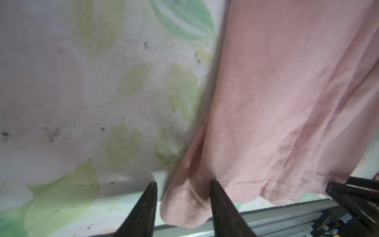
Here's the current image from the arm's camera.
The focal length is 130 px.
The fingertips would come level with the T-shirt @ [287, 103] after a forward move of 2.3 cm.
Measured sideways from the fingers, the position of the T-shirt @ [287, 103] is 7.2 cm to the right.
